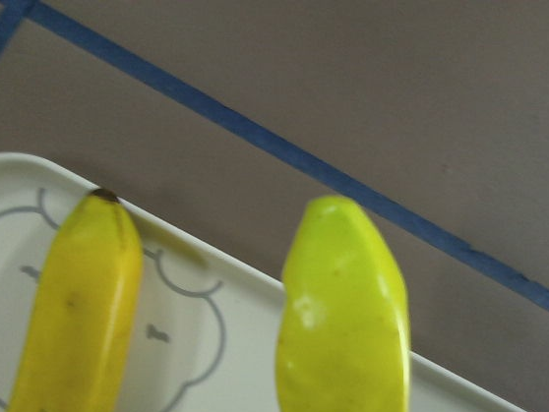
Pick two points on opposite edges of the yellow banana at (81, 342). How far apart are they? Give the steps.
Actual span ≈ 3.4 cm
Edges: (29, 327), (126, 355)
Span in the image = √((126 - 29)² + (355 - 327)²) = 101 px
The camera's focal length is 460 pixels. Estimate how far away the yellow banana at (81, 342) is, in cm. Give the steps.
Depth = focal length · actual span / span in the image = 460 · 3.4 / 101 = 15.5 cm
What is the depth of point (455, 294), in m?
0.221
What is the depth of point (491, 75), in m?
0.234
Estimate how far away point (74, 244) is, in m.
0.160
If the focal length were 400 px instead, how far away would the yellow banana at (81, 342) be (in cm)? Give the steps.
Depth = focal length · actual span / span in the image = 400 · 3.4 / 101 = 13.5 cm
